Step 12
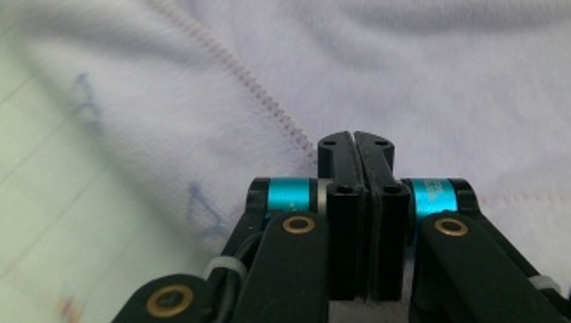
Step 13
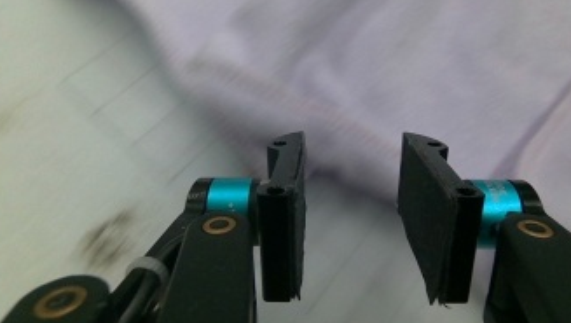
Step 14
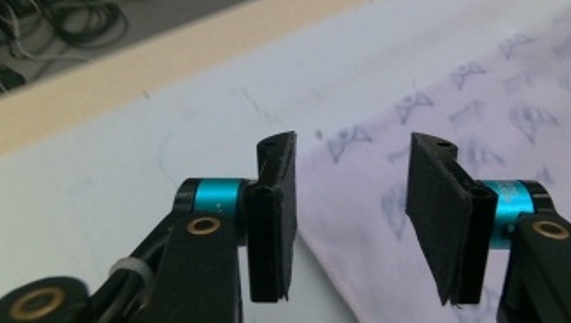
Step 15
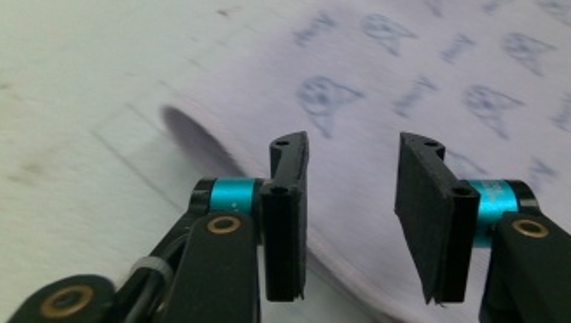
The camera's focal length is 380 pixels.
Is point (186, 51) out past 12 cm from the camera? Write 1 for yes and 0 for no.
1
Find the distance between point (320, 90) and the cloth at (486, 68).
9.9 cm
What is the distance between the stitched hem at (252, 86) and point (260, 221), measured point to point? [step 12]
About 5.2 cm apart.
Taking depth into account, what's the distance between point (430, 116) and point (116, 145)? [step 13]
They're about 13.4 cm apart.
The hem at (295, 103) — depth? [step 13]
Maybe 16.8 cm.
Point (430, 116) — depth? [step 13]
It's about 16.4 cm away.
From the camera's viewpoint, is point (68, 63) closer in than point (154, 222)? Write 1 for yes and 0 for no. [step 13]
0
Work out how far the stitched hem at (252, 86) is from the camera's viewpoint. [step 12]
Somewhere near 11.9 cm.
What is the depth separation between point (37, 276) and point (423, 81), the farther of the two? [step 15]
The gap is 5.3 cm.
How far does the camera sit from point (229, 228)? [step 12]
Estimated at 9.9 cm.
